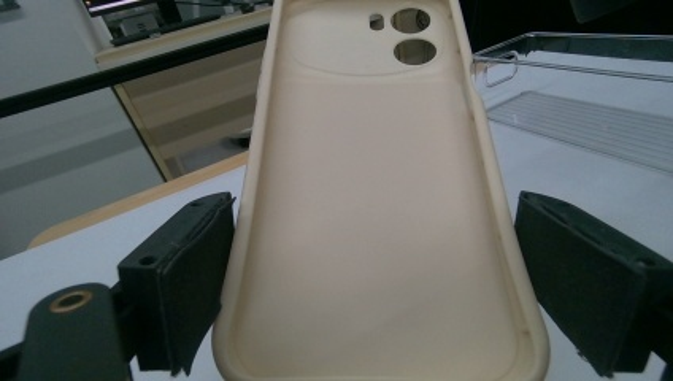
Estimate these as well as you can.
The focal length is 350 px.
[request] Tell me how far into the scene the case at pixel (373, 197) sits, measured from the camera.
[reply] 99 millimeters
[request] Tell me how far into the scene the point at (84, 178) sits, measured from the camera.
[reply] 1281 millimeters
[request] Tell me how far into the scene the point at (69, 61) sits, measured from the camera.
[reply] 1107 millimeters
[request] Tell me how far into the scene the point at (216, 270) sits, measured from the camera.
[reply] 81 millimeters
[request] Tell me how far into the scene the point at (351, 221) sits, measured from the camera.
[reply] 96 millimeters
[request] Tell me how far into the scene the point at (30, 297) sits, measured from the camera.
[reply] 309 millimeters
